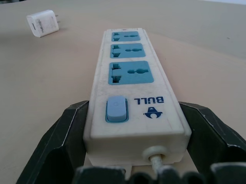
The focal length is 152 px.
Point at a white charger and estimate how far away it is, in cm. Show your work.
Position in the image: (43, 24)
Endpoints: (30, 27), (56, 19)
Apparent size = √((56 − 30)² + (27 − 19)²) = 27 px
Actual size ≈ 5.2 cm
Distance = focal length × actual size / apparent size = 152 × 5.2 / 27 = 29.3 cm
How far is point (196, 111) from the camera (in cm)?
7.1
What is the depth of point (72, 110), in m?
0.072
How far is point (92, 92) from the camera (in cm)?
9.6
